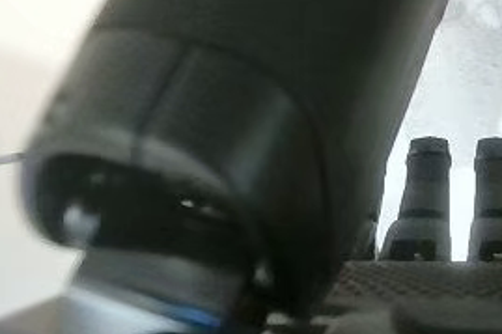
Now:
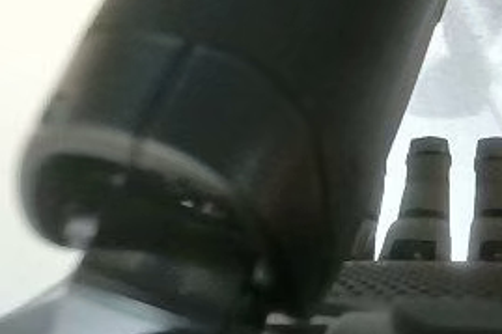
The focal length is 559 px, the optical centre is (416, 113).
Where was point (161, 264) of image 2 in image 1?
on the gripper
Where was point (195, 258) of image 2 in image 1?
on the gripper
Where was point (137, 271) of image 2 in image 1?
on the gripper
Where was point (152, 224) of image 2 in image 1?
on the gripper
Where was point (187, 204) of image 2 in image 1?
on the gripper
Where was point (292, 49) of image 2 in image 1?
on the gripper
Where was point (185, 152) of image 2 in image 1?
on the gripper
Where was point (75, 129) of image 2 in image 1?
on the gripper
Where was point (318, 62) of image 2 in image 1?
on the gripper
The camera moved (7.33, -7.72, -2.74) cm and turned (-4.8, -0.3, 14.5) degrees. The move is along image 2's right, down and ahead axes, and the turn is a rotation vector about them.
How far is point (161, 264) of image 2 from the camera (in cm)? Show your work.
Same point in image 1: it moves with the camera, so can't triangulate
Depth by eye: about 5.7 cm
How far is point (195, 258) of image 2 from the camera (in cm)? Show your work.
Same point in image 1: it moves with the camera, so can't triangulate
Depth by eye: about 5.7 cm
